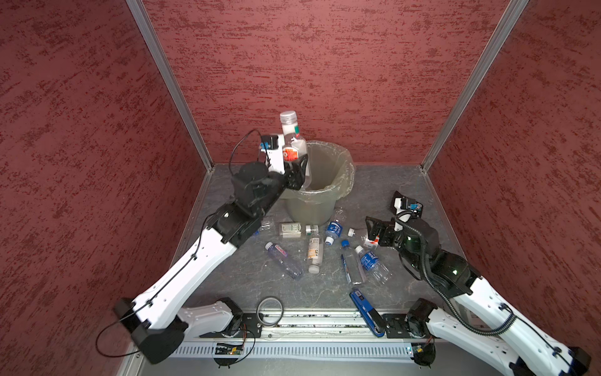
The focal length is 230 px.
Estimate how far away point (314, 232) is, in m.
0.944
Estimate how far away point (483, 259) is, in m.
0.874
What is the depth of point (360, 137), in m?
1.113
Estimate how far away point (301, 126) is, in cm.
107.1
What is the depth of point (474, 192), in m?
0.913
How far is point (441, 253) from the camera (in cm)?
53.7
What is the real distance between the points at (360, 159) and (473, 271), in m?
0.831
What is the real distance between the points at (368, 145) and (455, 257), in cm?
75.6
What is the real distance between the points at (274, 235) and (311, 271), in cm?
23.1
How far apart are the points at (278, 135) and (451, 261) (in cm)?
47.3
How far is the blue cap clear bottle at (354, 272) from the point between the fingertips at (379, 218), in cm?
27.3
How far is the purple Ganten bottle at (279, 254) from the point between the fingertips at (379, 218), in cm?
40.3
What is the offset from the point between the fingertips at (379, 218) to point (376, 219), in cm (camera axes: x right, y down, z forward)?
-3.8, -0.9, -8.5
